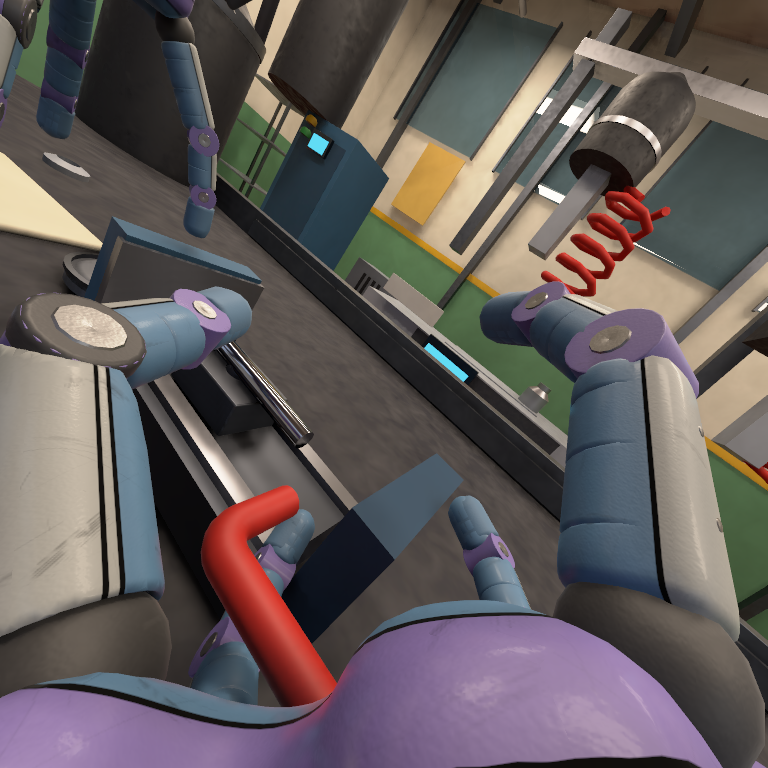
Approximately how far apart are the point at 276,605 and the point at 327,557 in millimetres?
53

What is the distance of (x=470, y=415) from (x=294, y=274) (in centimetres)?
76.1

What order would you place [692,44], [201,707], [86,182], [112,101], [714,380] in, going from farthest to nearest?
[692,44] > [714,380] > [112,101] > [86,182] > [201,707]

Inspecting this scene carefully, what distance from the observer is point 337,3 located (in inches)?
81.86

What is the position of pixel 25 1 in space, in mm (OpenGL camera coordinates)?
(-155, 166, -139)

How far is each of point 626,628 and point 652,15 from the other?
6.418 m

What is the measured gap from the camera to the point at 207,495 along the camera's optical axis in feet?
0.712

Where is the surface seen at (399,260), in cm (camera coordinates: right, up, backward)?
(25.1, 199.7, -521.1)

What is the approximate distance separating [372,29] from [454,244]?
1726mm

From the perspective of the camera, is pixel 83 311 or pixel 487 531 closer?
pixel 83 311

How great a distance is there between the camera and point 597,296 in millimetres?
4010

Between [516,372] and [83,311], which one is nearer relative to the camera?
[83,311]

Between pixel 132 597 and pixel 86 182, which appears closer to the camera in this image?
pixel 132 597

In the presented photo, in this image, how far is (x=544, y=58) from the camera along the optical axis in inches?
167.29

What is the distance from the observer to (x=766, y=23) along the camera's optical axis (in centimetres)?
315.6

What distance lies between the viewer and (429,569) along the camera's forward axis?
1.222 ft

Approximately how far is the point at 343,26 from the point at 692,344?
4441 millimetres

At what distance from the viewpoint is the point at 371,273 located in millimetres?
3604

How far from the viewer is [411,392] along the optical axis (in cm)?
88.9

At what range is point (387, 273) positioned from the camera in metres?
5.313

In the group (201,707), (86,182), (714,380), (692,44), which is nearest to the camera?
(201,707)

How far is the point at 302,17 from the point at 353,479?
311.8cm

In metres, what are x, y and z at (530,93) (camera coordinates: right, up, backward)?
(1.969, 3.905, -4.331)
